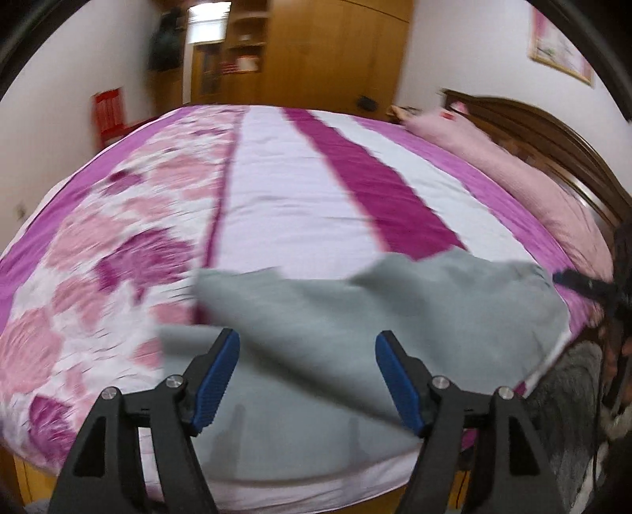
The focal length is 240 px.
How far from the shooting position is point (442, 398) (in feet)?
0.204

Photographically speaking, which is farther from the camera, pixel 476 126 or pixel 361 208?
pixel 476 126

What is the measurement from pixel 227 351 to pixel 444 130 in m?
1.650

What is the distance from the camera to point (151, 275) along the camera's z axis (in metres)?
0.210

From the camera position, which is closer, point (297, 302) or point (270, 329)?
point (270, 329)

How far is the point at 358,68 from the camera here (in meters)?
2.022

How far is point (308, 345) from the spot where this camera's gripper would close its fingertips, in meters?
0.047

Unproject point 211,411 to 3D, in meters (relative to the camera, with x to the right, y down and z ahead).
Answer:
(-0.034, 0.050, 0.072)

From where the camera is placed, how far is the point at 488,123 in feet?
3.857

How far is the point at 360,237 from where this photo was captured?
12.24 inches

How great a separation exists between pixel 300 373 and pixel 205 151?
49.6 cm

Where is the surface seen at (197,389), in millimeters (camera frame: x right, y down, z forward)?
(-37, 40, 70)

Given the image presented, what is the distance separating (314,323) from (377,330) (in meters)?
0.061

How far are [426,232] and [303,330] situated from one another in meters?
0.291

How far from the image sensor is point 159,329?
16.8 cm

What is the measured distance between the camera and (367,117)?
2.486 metres

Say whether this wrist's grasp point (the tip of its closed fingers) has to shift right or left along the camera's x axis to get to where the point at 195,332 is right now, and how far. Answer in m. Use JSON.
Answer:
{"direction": "left", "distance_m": 0.082}

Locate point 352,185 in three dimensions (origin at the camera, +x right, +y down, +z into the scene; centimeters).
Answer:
(8.9, -16.4, 43.6)

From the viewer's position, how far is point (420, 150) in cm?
89.8

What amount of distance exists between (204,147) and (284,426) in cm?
56.6

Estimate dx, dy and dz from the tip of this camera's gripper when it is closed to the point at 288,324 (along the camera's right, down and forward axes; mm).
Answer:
(-13, 5, 50)

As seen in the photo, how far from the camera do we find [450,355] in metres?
0.189

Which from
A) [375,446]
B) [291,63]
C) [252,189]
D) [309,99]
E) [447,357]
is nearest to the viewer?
[375,446]

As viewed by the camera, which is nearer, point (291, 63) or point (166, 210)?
point (166, 210)

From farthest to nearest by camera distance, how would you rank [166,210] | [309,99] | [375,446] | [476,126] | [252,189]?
[309,99]
[476,126]
[252,189]
[166,210]
[375,446]

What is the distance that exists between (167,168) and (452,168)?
37.72 inches

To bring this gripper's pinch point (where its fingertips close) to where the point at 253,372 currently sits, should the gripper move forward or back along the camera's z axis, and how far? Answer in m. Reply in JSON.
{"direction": "forward", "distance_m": 0.033}
